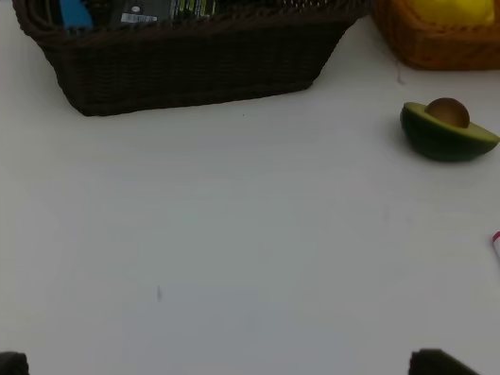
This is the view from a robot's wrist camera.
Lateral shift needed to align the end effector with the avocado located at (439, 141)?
0.207 m to the right

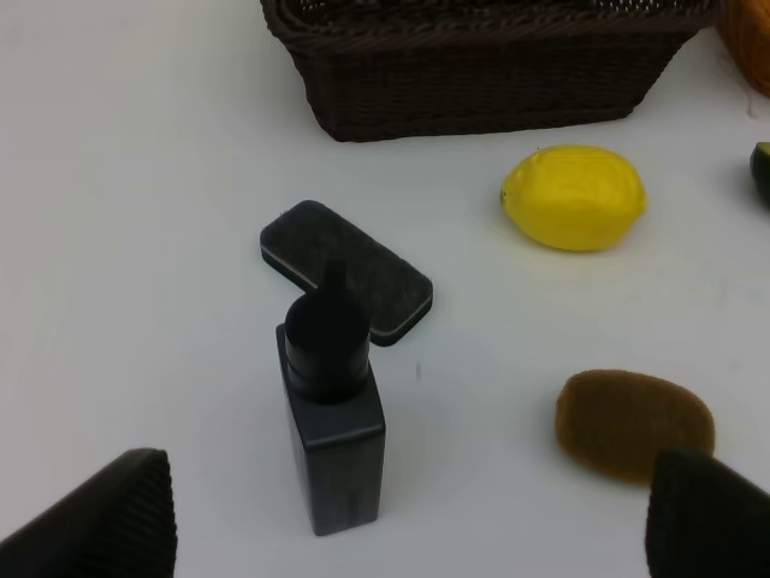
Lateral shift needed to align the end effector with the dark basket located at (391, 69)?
0.001 m to the left

